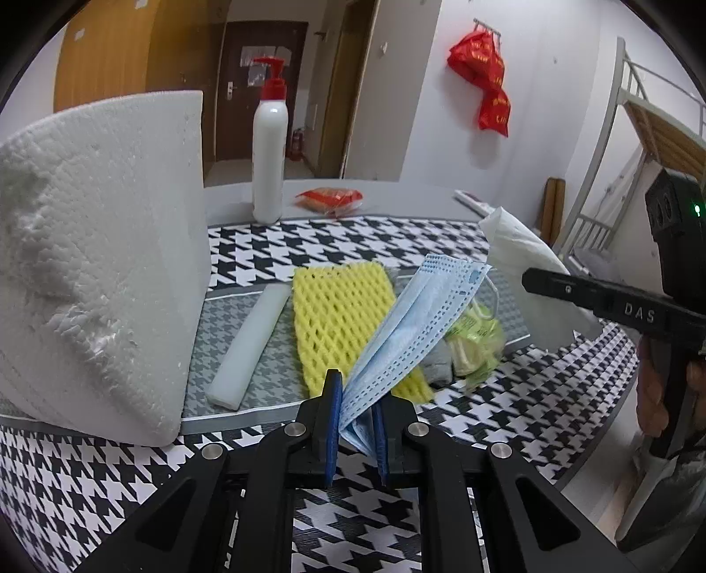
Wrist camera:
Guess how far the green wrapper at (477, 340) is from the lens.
173 millimetres
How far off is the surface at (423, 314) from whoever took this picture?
108 millimetres
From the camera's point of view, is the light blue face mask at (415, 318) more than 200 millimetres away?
no
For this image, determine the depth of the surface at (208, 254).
210 millimetres
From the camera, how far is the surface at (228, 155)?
2926 millimetres
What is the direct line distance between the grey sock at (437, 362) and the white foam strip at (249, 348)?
123 millimetres
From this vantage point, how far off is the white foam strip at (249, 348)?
164 millimetres
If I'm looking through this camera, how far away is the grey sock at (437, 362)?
172 millimetres
